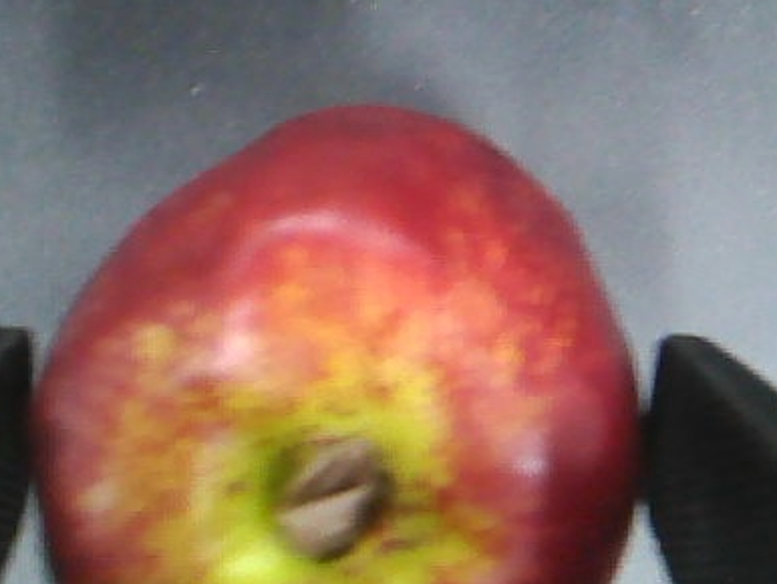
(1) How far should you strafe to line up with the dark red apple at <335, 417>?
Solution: Left 0.2 centimeters
